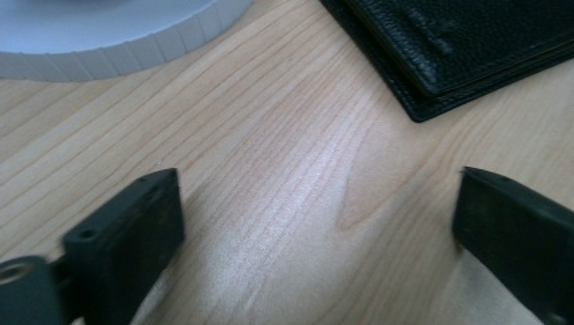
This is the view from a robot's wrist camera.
Q: Looking at this photo, what's the depth of the spot at column 360, row 114?
A: About 12 cm
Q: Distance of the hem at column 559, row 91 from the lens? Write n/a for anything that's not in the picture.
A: n/a
Q: Where in the image can you see the wallet? Write n/a for anything that's not in the picture.
A: column 466, row 41
